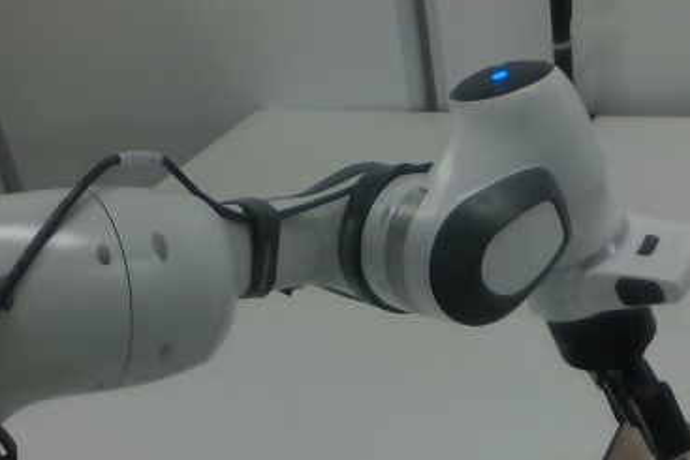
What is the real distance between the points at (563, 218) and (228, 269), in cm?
24.4
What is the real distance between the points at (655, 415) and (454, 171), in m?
0.243
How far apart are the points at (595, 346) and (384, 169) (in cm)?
19.9
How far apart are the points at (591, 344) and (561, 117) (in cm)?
17.6
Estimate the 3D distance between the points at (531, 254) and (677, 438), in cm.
21.3
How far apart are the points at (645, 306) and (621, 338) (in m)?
0.032
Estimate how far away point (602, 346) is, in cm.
82.3
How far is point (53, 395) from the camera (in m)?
0.585
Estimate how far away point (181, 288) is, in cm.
58.2
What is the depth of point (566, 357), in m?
0.851
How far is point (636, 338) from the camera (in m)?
0.825
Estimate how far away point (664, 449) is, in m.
0.830
